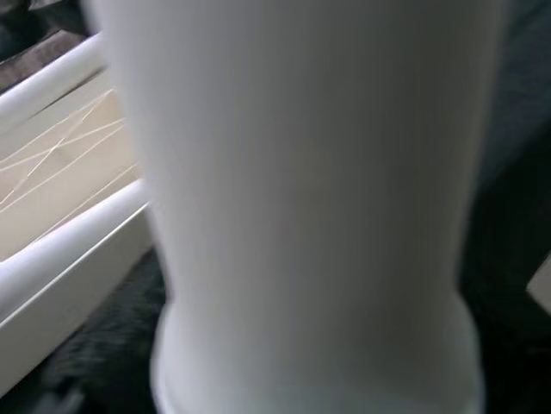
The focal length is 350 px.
<question>Guess how far the leg at (310, 197) is from the lens. Answer in centimetres.</question>
<answer>About 5.1 cm from the camera.</answer>
<question>Determine the distance from the leg at (310, 197) to the spot at (250, 101). Answer in centimetres.</question>
<answer>I'd say 1.6 cm.</answer>
<question>Say the depth of the spot at (207, 272). Answer in centimetres.</question>
<answer>The spot at (207, 272) sits about 5.9 cm away.</answer>
<question>Tell me the distance from the viewpoint to the spot at (250, 101). Answer in centimetres.</question>
<answer>It's about 4.6 cm away.</answer>
<question>What's the distance from my viewpoint to the spot at (245, 325) (centimetres)?</question>
<answer>Approximately 5.9 cm.</answer>
<question>What is the depth value of the spot at (447, 60) (centimetres)?</question>
<answer>That's 5.2 cm.</answer>
